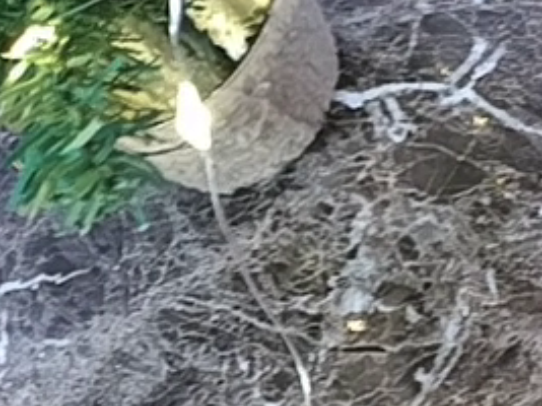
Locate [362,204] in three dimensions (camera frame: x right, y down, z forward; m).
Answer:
(0.035, 0.000, 0.267)

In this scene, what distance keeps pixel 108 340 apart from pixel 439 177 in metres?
0.163

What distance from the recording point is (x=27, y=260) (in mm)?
349

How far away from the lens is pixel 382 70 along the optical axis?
28.1 cm

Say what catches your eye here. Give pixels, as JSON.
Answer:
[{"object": "light string", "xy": [191, 118]}]

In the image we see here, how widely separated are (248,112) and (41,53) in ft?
0.300

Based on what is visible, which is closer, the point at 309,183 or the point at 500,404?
the point at 500,404

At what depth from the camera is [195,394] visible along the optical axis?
27.6 centimetres

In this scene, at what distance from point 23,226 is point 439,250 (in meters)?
0.225

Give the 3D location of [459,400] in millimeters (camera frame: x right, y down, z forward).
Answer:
(64, 68, 226)

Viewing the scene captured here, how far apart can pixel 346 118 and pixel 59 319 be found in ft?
0.549

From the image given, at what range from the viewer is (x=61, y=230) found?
343 mm

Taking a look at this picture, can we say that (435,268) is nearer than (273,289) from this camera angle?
Yes

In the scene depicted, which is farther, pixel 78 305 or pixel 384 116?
pixel 78 305

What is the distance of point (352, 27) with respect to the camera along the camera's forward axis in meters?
0.296

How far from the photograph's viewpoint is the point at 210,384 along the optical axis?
0.275 metres

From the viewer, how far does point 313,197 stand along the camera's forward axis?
279mm

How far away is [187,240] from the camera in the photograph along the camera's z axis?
0.302m
